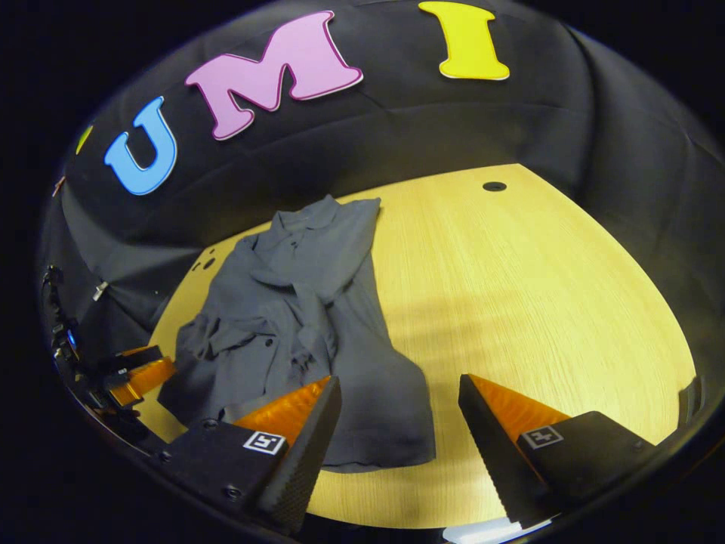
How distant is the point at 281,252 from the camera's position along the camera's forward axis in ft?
1.769

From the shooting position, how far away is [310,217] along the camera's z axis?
0.619 metres

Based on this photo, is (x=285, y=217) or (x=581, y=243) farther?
(x=285, y=217)

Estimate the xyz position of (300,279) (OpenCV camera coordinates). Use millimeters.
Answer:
(-107, 13, 407)

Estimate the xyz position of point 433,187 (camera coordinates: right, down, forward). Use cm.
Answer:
(16.3, -23.2, 53.0)

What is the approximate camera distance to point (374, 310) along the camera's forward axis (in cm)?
30.6

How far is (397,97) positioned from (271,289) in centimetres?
49.7

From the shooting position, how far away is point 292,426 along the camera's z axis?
83mm

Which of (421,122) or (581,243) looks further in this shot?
(421,122)

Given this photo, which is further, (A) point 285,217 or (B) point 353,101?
(A) point 285,217

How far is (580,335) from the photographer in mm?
167

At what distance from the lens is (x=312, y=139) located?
470 mm

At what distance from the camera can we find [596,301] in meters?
0.181

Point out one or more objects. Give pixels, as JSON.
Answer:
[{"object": "garment", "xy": [299, 332]}]

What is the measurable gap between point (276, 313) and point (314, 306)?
7.0 centimetres

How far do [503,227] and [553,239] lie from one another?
8.9 cm

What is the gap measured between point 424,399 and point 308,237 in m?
0.448

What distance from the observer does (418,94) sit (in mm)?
373
